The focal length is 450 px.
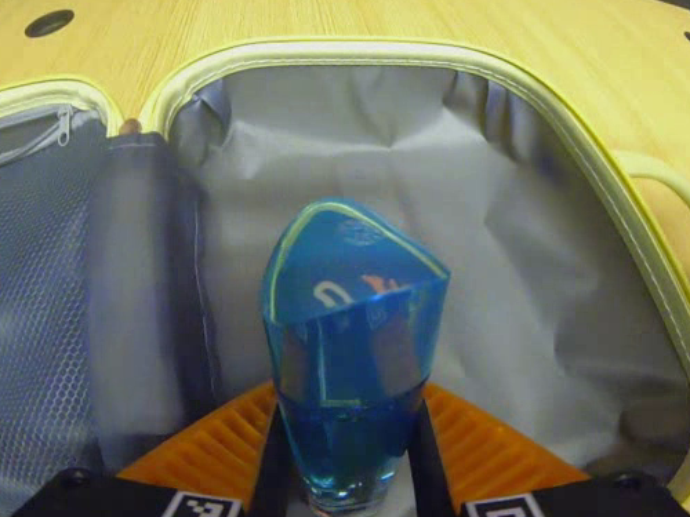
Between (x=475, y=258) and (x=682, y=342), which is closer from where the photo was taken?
(x=682, y=342)

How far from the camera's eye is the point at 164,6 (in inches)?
14.01

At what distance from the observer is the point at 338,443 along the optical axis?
11.4cm

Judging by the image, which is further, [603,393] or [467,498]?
[603,393]

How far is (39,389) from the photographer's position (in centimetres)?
15.3

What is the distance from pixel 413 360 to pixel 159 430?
3.39 inches

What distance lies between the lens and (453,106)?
263mm

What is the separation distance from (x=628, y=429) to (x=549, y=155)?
0.603ft

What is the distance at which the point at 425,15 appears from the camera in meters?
0.380

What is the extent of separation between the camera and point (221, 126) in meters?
0.245

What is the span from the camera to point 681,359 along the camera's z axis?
158 mm

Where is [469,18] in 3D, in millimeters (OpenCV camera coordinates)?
(133, -283, 387)

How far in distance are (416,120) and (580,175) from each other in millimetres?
113

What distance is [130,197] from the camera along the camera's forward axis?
16.4 centimetres

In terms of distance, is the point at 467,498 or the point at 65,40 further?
the point at 65,40

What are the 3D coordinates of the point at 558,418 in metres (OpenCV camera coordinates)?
(0.109, 0.099, 0.199)

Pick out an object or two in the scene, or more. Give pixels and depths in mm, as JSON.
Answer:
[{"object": "small square black-and-white code marker", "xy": [199, 513], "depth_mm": 71}, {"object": "blue bottle", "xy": [348, 342], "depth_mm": 94}]

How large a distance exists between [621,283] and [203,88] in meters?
0.253
